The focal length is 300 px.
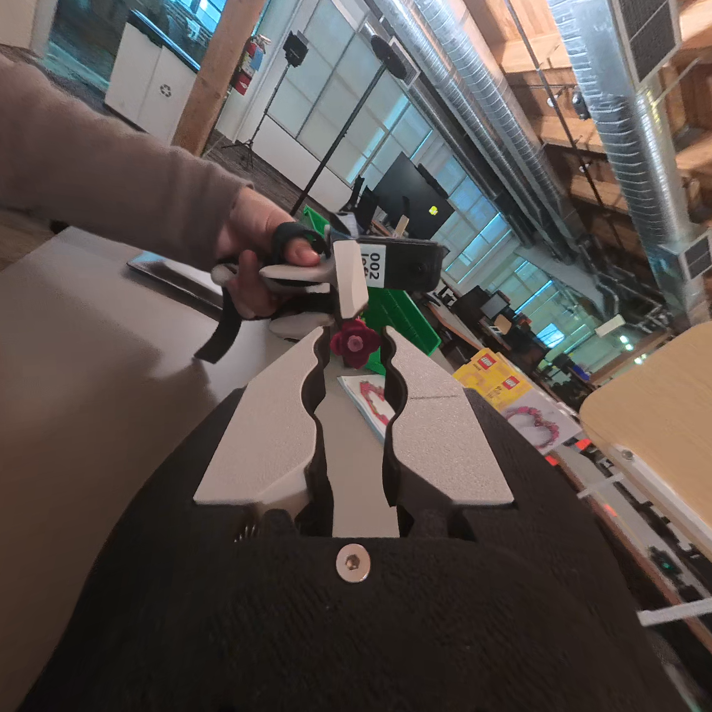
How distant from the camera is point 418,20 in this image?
3.804 metres

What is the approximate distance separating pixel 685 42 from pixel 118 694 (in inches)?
154.56

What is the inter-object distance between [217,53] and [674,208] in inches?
165.29

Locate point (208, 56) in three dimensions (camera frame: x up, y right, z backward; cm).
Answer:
(201.4, -99.0, -200.7)

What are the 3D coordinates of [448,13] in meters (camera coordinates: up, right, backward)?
(3.805, 1.032, -3.319)

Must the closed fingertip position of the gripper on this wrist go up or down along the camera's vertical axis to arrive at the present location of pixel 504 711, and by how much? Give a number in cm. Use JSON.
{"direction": "down", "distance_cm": 5.7}

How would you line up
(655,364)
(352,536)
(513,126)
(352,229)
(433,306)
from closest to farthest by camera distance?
(352,229)
(352,536)
(655,364)
(433,306)
(513,126)

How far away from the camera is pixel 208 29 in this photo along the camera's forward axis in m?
3.368

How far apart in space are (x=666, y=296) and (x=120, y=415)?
6245 mm

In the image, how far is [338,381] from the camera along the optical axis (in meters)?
0.385

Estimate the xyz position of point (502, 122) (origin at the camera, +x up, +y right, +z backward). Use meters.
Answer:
(3.332, 2.085, -4.257)

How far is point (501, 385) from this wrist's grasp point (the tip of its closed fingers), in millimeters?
397

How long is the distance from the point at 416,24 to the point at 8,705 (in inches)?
228.05

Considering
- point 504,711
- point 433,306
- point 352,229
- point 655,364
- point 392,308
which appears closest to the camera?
point 504,711

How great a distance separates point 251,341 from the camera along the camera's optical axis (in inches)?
12.83

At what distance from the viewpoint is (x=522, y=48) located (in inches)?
141.52

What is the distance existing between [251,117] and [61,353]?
6437mm

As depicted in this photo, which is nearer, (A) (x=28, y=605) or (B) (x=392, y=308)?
(A) (x=28, y=605)

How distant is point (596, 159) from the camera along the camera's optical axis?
4.407 meters

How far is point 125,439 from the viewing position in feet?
0.585

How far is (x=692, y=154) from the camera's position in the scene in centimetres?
295.1

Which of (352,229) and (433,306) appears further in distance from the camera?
(433,306)

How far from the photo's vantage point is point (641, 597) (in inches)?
46.05

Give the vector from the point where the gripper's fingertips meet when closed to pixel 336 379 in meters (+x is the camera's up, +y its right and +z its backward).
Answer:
(-0.044, -0.025, -0.231)

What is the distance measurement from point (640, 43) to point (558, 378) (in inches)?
155.52

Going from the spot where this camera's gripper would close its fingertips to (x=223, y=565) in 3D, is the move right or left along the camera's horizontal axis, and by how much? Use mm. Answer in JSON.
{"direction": "left", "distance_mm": 22}
